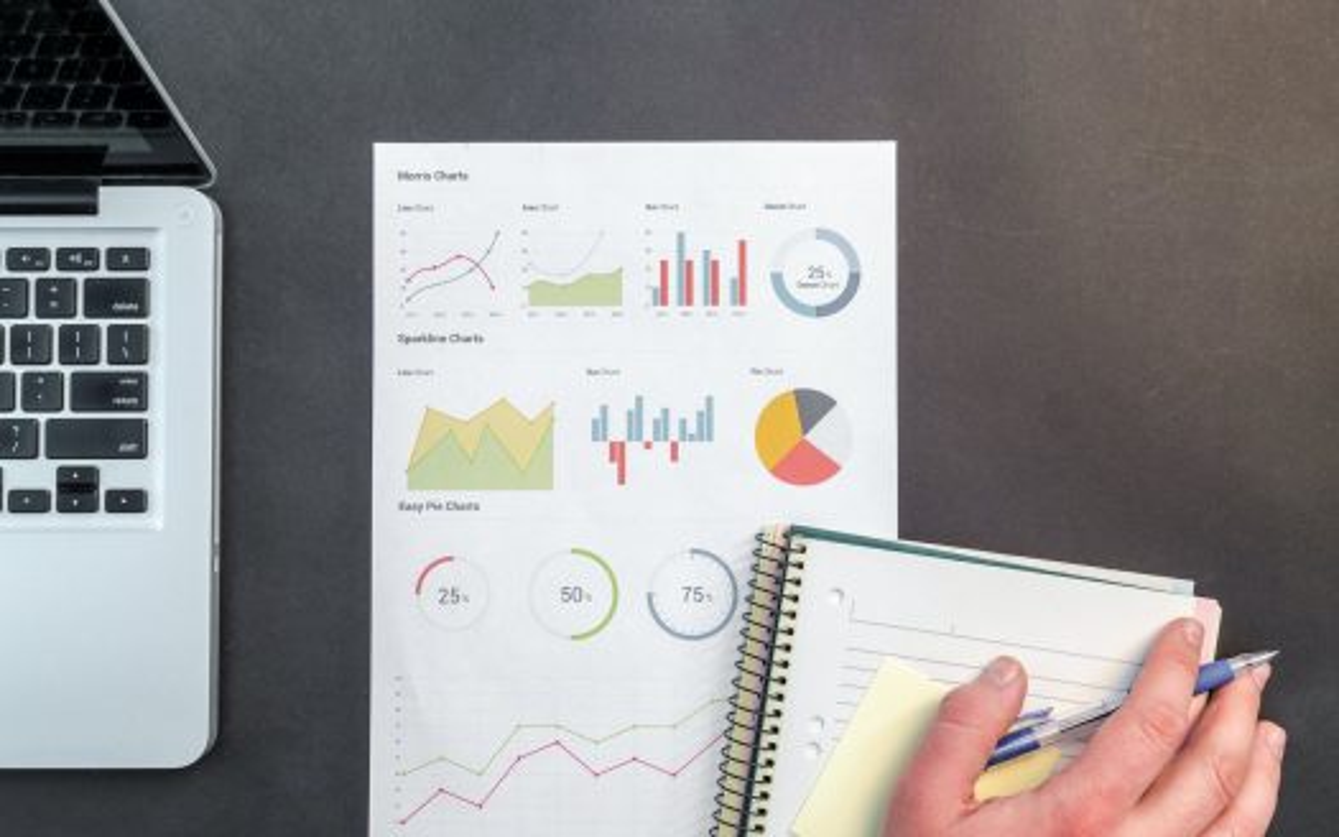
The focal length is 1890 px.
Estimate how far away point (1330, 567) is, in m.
0.785
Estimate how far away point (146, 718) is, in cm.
75.9
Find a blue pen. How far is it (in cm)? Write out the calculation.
Location: (1105, 708)
Edges: (985, 764), (1276, 651)
Span in pixels = √((1276 − 985)² + (764 − 651)²) = 312 px
True span ≈ 12.4 cm
Distance = focal length × true span ÷ span in pixels = 1890 × 12.4 ÷ 312 = 75.1 cm
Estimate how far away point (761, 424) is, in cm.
78.3
